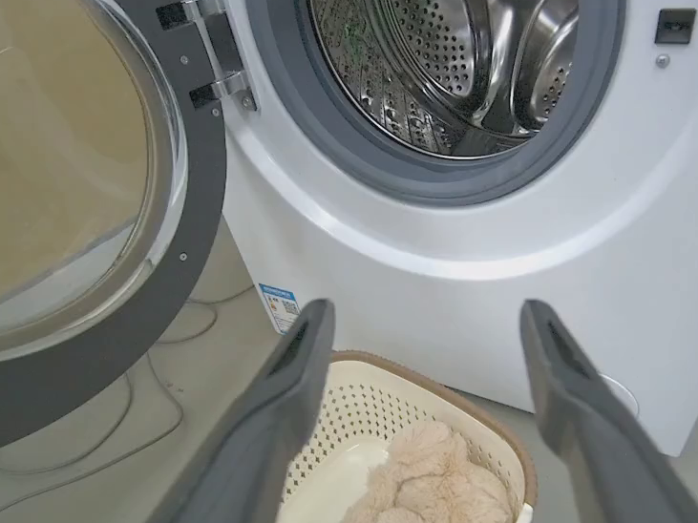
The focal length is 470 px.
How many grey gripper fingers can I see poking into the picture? Two fingers
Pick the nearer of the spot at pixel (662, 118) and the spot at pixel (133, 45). the spot at pixel (662, 118)
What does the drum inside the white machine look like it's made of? It seems to be made of shiny metal.
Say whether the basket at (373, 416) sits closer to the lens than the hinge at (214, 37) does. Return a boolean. false
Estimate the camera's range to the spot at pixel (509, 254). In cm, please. 46.3 cm
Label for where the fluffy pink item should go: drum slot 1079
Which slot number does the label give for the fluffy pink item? The label gives drum slot 1079.
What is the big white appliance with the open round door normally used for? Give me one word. Laundry
